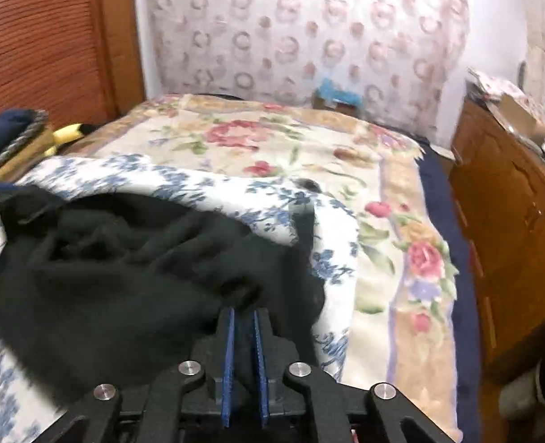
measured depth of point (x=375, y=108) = 1.7 m.
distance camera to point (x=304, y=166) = 0.9 m.
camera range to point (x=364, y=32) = 1.4 m.
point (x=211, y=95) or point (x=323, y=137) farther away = Point (x=211, y=95).
